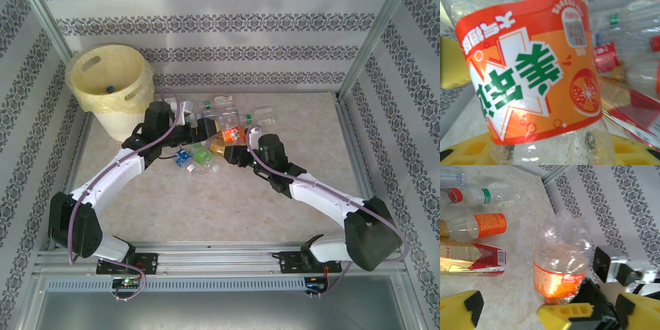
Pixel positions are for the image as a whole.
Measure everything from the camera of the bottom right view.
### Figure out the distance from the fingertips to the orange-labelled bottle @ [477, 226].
It measures 26.6 cm.

